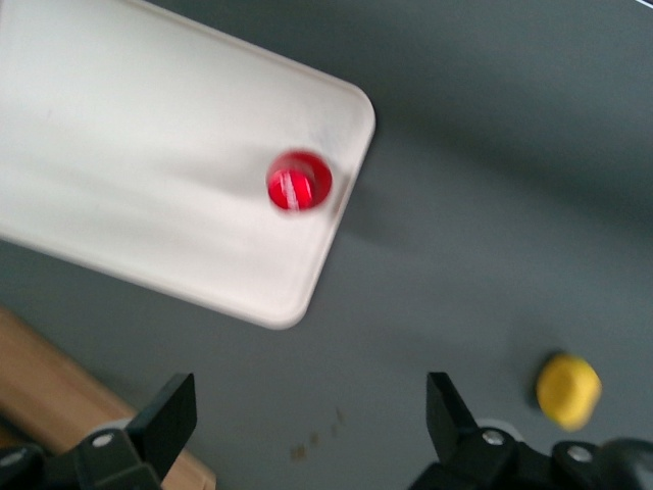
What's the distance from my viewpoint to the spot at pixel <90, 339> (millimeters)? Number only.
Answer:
447
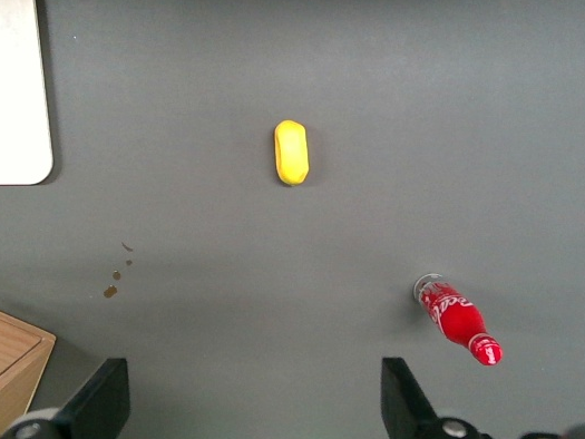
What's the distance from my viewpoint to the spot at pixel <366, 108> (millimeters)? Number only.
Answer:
579
